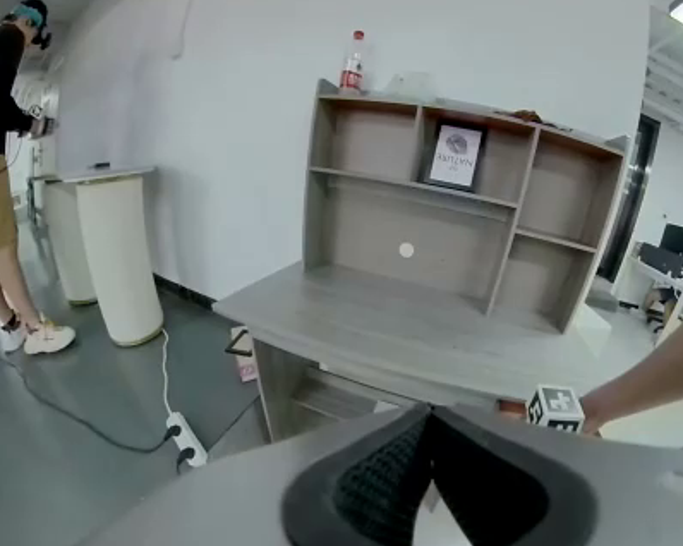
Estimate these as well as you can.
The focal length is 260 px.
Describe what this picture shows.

A gripper's view of a room with a grey wooden desk and shelves holding a framed print and a bottle, with a person standing at the left and another person's arm reaching in from the right.

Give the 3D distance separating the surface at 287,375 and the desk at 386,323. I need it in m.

0.465

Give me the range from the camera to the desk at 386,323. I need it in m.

0.640

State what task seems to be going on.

Someone seems to be using a hand-held gripper near a desk, though the exact task isn't clear.

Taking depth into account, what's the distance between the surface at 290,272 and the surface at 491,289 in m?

0.657

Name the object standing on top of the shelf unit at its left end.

A plastic bottle with a red cap

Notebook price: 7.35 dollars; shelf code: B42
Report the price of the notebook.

The notebook costs 7.35 dollars.

